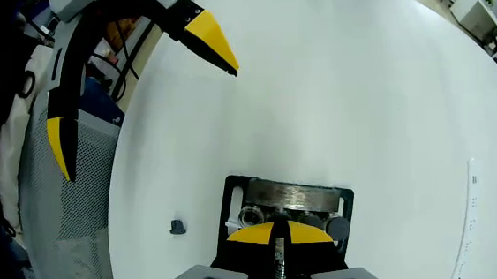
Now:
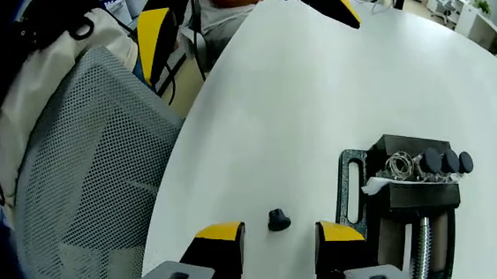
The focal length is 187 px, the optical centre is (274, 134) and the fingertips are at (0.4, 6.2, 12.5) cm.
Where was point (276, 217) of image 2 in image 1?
[175, 227]
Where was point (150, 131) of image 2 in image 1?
[96, 146]
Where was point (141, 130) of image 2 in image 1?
[90, 146]
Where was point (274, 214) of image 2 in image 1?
[173, 224]
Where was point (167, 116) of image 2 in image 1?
[107, 131]
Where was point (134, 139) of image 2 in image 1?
[87, 155]
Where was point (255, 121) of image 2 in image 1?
[173, 135]
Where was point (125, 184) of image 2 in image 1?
[88, 188]
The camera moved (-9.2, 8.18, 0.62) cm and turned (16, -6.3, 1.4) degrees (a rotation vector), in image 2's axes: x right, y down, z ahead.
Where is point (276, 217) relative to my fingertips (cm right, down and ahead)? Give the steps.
Same point in image 1: (175, 227)
Lens distortion: too large to triangulate
Depth by eye ≈ 13.7 cm
Right of the camera ≈ 0.2 cm
Down from the camera ≈ 6.5 cm
From the fingertips = (right, down, depth) - fingertips = (0.2, 6.5, 13.7) - (0.4, 6.2, 12.5) = (-0.2, 0.3, 1.2) cm
Between the fingers? maybe
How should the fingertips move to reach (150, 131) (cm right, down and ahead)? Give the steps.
Same point in image 1: (96, 146)
Lens distortion: too large to triangulate
Depth by eye ≈ 19.6 cm
Right of the camera ≈ -15.4 cm
Down from the camera ≈ -0.4 cm
From the fingertips = (right, down, depth) - fingertips = (-15.4, -0.4, 19.6) - (0.4, 6.2, 12.5) = (-15.8, -6.6, 7.1) cm
Between the fingers? no
